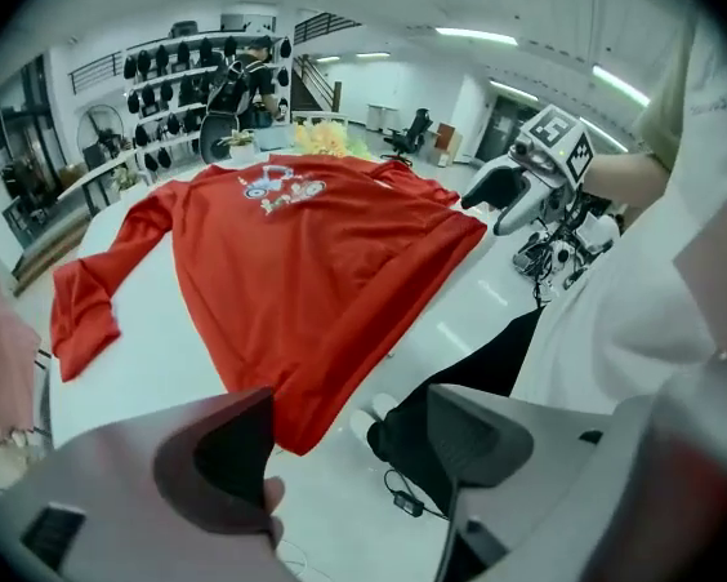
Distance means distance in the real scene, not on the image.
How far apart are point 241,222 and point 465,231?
0.301 m

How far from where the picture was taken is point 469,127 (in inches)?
155.89

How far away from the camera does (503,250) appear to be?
6.739 ft

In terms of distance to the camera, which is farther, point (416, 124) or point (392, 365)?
point (416, 124)

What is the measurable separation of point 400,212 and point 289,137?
7.540 ft

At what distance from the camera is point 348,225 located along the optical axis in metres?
0.248

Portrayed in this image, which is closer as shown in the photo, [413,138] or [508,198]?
[508,198]

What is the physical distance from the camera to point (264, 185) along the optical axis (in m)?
0.305

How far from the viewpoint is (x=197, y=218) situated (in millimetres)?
211

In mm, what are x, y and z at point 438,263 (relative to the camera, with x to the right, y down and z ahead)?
(91, -33, 225)

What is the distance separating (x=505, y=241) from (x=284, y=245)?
2869mm

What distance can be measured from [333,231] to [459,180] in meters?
4.512

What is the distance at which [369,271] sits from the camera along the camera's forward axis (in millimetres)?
207

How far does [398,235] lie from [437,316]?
1257mm

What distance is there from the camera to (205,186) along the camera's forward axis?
26.6 cm

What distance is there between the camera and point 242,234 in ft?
0.685

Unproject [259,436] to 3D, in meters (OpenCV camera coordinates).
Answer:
(-0.043, 0.061, 0.064)

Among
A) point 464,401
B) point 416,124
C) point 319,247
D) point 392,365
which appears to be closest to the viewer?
point 464,401

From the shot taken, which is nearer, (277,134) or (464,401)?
(464,401)

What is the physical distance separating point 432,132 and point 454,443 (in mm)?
5464

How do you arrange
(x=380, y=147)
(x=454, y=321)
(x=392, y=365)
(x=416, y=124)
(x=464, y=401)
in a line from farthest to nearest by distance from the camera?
(x=380, y=147), (x=416, y=124), (x=454, y=321), (x=392, y=365), (x=464, y=401)

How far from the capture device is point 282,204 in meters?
0.265

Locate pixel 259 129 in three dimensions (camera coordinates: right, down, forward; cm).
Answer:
(-103.8, -163.8, 148.0)
